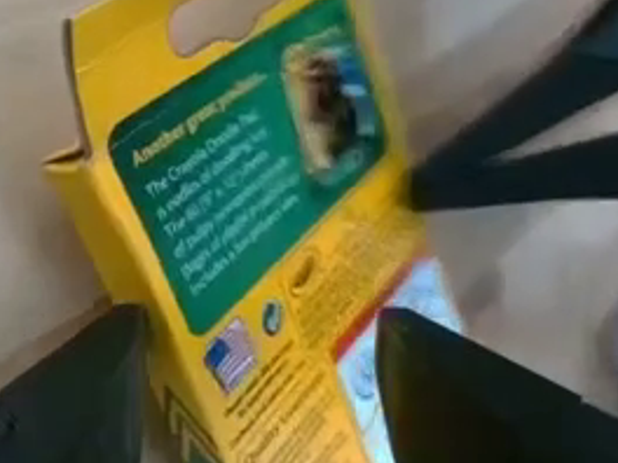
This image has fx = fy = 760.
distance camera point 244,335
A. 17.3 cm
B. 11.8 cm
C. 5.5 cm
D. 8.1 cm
B.
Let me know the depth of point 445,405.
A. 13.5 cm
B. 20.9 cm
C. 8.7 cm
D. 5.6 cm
C.
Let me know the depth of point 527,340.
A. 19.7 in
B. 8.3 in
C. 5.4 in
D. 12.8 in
B.
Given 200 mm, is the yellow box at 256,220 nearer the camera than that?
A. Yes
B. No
A.
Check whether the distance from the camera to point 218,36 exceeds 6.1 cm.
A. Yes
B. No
A.
